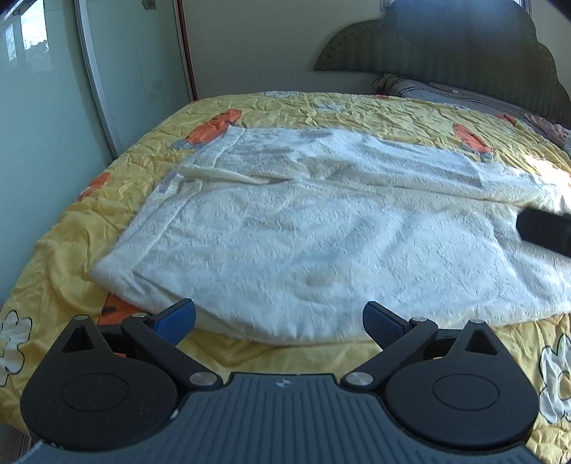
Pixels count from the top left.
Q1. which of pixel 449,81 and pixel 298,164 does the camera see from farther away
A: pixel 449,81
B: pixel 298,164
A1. A

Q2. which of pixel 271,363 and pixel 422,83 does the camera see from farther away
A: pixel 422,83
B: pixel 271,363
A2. A

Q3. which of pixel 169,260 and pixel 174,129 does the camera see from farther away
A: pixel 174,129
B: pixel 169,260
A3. A

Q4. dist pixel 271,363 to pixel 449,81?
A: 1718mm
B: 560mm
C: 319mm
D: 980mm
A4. A

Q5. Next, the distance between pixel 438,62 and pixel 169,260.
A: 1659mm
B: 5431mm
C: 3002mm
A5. A

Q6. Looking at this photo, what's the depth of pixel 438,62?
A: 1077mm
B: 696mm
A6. A

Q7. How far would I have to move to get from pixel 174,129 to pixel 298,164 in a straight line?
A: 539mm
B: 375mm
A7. B

